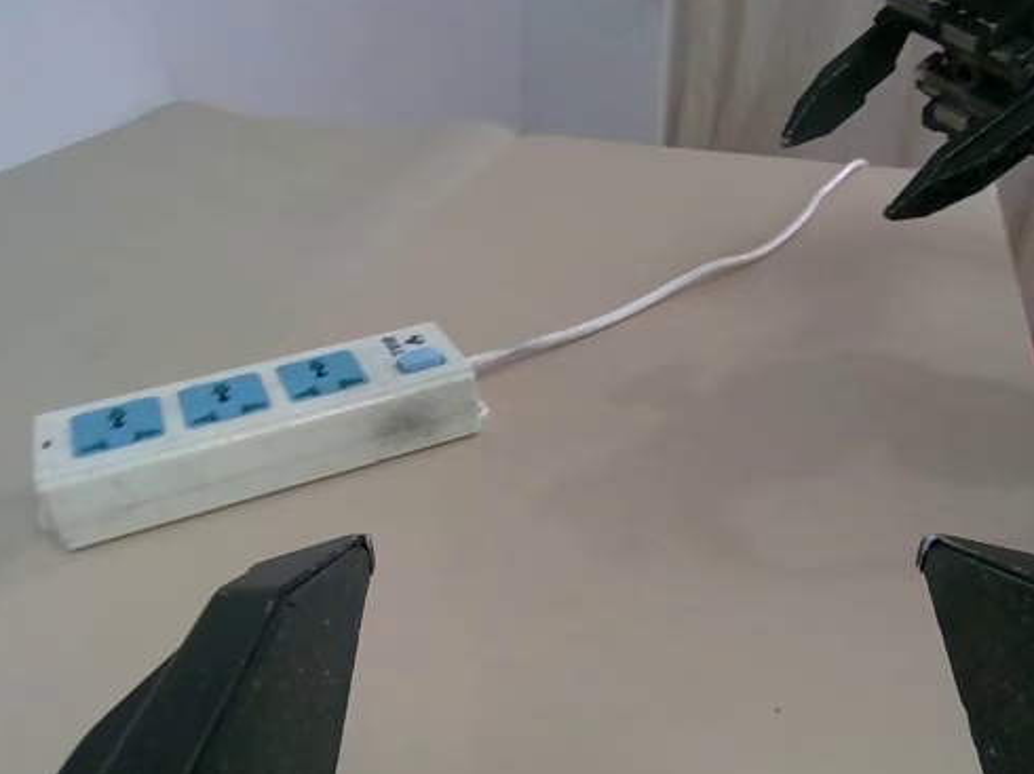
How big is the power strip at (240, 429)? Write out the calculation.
Real span ≈ 17.3 cm
Endpoints: (36, 488), (470, 364)
Span in pixels = sqrt((470 - 36)^2 + (488 - 364)^2) = 451 px
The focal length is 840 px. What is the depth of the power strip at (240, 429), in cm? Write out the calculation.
Depth = focal length * real span / span in pixels = 840 * 17.3 / 451 = 32.2 cm
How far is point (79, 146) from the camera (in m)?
0.751
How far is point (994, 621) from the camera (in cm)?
8.5
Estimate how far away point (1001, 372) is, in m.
0.419
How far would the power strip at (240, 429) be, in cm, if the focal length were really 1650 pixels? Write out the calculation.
Depth = focal length * real span / span in pixels = 1650 * 17.3 / 451 = 63.3 cm
